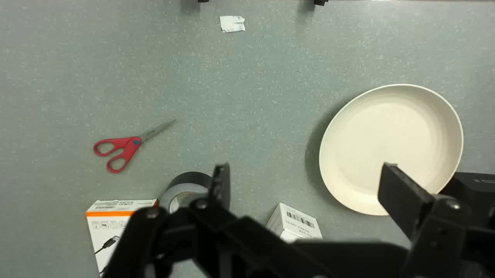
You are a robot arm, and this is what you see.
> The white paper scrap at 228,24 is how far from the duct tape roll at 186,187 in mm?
293
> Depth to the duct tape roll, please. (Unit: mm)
510
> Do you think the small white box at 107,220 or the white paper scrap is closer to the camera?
white paper scrap
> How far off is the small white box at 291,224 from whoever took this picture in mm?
523
